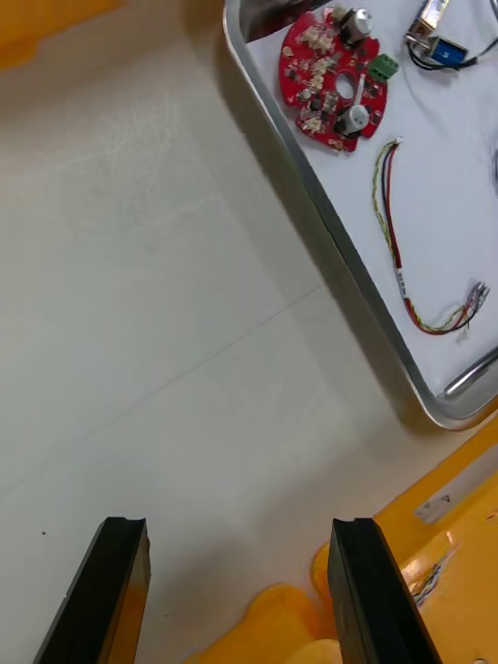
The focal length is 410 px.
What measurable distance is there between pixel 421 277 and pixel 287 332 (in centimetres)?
12.3

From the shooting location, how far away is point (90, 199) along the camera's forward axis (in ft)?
0.838

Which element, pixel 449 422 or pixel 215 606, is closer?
pixel 215 606

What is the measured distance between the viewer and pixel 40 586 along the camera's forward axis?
0.260m

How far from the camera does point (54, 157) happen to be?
0.248 metres

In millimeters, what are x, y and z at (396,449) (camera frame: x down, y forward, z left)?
(96, 330, -127)

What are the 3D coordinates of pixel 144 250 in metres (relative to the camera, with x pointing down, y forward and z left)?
(-0.053, 0.266, 0.062)

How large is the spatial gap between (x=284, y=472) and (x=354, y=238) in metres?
0.182

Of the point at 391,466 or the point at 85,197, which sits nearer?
the point at 85,197

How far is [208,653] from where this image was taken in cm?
28.9

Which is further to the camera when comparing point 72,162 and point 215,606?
point 215,606

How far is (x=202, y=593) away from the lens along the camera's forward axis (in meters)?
0.287

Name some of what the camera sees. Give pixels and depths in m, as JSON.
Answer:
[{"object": "board", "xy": [333, 78], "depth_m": 0.289}]

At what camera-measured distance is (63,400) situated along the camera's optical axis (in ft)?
0.847

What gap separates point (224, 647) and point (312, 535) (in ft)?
0.322

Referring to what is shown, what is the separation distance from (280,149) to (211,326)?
0.441 feet

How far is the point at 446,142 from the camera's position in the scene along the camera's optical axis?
325 mm

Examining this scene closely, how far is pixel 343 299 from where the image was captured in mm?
309
